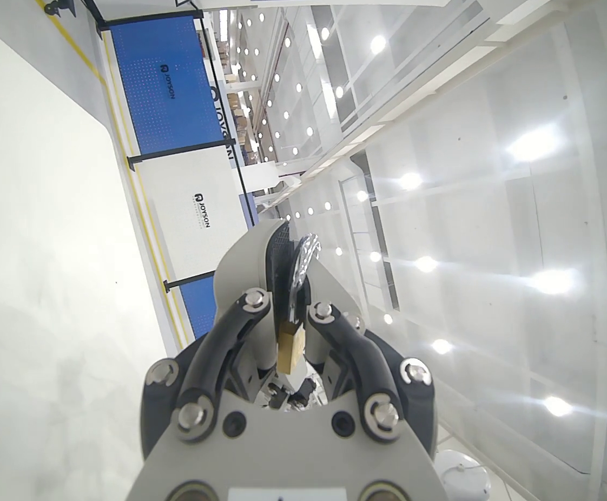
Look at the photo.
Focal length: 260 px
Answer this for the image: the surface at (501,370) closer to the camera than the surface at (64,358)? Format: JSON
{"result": false}

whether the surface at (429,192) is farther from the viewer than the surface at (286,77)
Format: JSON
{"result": false}

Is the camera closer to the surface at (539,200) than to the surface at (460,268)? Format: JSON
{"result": true}

